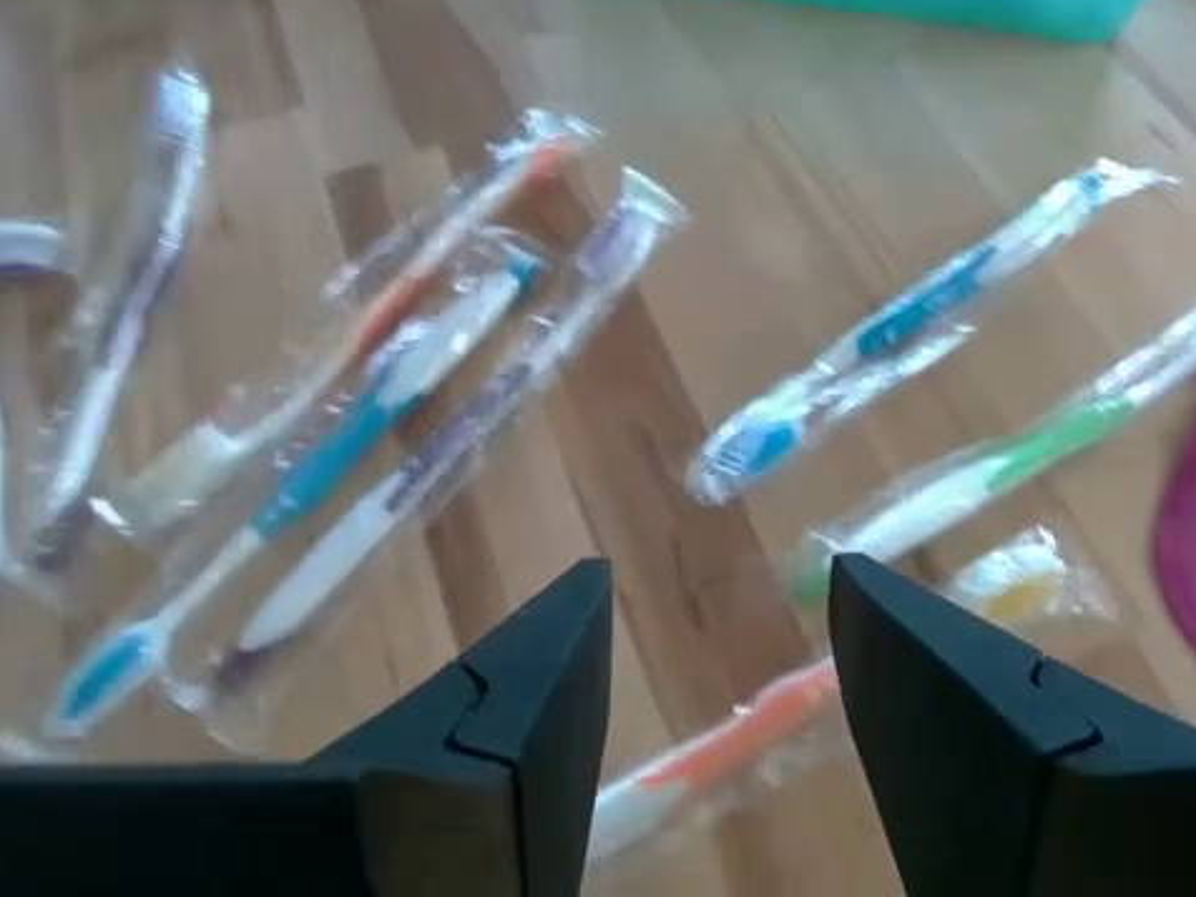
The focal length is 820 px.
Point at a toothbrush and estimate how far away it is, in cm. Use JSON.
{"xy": [114, 672], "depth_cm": 20.3}
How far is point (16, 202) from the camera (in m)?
0.288
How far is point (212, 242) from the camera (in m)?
0.280
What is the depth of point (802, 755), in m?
0.204
